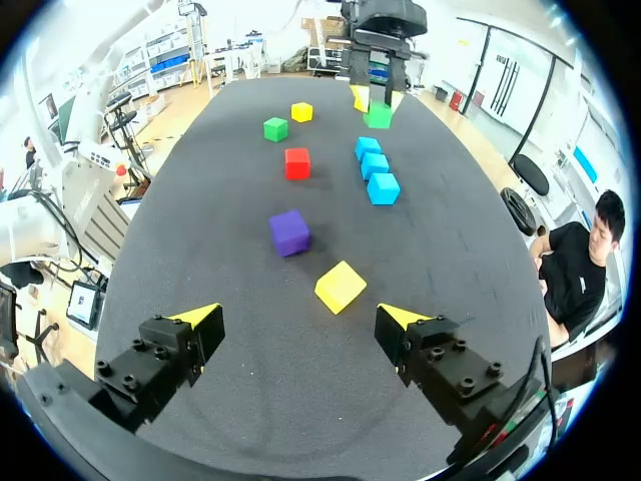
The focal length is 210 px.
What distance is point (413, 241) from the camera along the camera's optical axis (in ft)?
0.754

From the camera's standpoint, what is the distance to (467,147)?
197.8 cm

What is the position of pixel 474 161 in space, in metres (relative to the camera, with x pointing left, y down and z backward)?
(-0.400, -0.172, -0.368)

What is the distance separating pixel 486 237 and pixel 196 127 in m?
0.573

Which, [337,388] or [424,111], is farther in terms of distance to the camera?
[424,111]

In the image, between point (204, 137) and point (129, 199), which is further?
point (129, 199)

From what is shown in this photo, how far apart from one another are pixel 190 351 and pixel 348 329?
14.2cm

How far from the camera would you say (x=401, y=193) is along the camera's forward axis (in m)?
0.274

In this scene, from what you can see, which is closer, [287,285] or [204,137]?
[287,285]

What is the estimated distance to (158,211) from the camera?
0.774 ft

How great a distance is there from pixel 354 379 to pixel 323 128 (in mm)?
387

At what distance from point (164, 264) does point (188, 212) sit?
7.3cm

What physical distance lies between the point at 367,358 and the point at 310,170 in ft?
0.790

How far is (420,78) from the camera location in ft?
9.743

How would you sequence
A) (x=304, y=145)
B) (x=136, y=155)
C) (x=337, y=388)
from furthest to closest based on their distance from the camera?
1. (x=136, y=155)
2. (x=304, y=145)
3. (x=337, y=388)

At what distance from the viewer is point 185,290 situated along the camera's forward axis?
0.182 metres

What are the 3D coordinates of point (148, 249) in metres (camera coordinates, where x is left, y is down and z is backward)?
(0.192, 0.019, -0.204)

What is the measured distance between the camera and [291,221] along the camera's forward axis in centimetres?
19.8

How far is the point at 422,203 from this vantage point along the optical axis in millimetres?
267

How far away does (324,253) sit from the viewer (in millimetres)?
216

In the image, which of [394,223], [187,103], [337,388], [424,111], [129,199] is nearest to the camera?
[337,388]

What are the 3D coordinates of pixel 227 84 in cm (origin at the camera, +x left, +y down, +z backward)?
(26.3, -49.4, -53.9)

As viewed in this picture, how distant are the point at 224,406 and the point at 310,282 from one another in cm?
14.5
